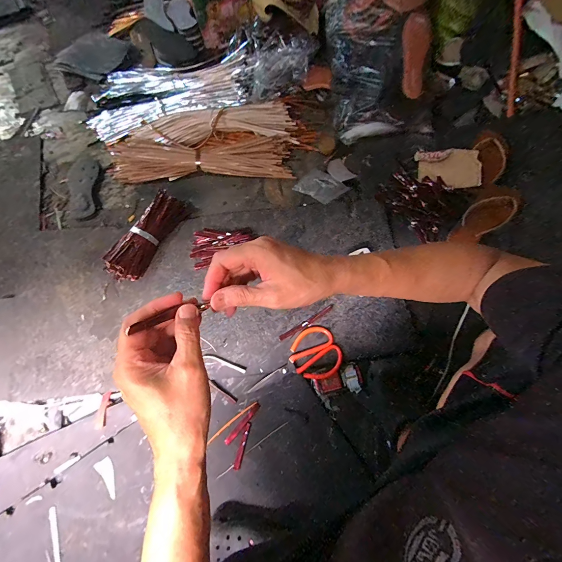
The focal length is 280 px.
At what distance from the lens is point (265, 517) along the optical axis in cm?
54.7

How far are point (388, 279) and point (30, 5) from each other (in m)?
1.913

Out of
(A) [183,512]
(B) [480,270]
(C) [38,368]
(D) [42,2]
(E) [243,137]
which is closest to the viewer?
(A) [183,512]

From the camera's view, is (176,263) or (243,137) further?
(243,137)

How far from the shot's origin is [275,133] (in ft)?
2.897

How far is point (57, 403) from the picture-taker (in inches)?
25.39

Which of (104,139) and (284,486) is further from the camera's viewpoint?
(104,139)

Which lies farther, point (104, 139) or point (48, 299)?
point (104, 139)

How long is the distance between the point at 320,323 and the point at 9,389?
0.744 metres

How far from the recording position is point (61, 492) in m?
0.573

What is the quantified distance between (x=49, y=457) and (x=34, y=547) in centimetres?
15.0

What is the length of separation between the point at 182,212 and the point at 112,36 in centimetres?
92.5

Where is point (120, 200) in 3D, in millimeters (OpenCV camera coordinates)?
(-494, -248, 865)

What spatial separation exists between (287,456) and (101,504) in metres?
0.377

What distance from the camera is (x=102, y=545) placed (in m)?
0.534

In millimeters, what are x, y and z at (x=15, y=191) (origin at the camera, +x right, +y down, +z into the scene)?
(-833, -281, 883)

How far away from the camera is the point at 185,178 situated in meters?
0.867

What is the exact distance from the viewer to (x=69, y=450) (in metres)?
0.605

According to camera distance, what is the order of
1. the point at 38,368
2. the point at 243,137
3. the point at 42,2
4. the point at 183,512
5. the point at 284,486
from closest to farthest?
the point at 183,512, the point at 284,486, the point at 38,368, the point at 243,137, the point at 42,2

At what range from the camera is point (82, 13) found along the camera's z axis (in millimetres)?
1201

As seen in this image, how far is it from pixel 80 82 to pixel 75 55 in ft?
0.519

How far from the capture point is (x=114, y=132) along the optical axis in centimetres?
89.9

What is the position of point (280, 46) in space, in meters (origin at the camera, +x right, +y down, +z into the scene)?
(-0.002, -0.696, 0.836)
